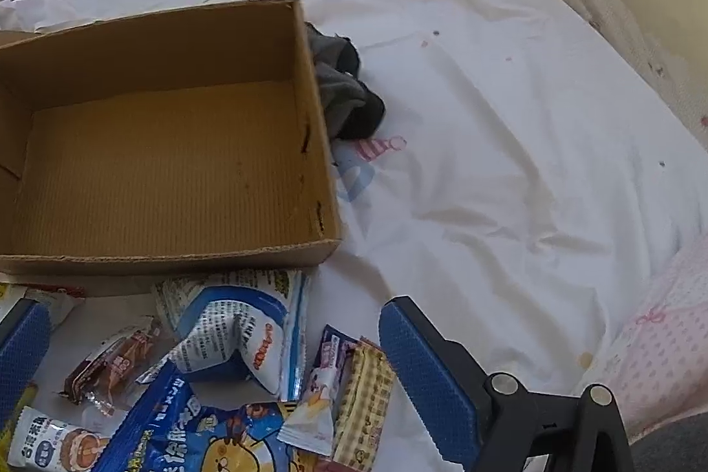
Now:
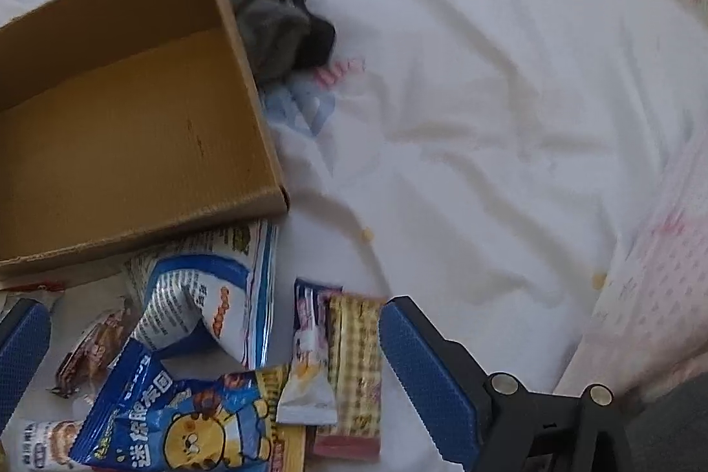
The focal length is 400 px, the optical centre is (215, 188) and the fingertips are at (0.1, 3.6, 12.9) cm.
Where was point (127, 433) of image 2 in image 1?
[161, 454]
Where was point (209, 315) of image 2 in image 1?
[252, 347]
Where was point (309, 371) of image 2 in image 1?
[319, 403]
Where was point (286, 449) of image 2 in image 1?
out of view
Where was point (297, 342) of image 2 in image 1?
[314, 377]
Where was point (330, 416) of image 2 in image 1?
[326, 447]
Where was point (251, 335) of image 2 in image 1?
[284, 371]
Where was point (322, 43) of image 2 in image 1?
[371, 117]
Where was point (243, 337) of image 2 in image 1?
[278, 371]
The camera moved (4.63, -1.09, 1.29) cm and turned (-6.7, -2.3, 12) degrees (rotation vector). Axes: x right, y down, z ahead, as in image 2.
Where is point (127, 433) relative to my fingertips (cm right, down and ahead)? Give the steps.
Match in image 1: (161, 454)
Lens distortion: too large to triangulate
Depth by eye: about 17.0 cm
Right of the camera: about -4.4 cm
Down from the camera: about 12.3 cm
From the fingertips = (right, down, depth) - fingertips = (-4.4, 12.3, 17.0) - (0.1, 3.6, 12.9) = (-4.5, 8.7, 4.1) cm
Between the fingers? no
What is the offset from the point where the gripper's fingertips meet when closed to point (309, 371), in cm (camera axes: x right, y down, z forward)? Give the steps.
Match in image 1: (319, 403)
Lens distortion: too large to triangulate
Depth by eye: about 18.4 cm
Right of the camera: about 4.7 cm
Down from the camera: about 9.3 cm
From the fingertips = (right, down, depth) - fingertips = (4.7, 9.3, 18.4) - (0.1, 3.6, 12.9) = (4.6, 5.7, 5.5) cm
Between the fingers? no
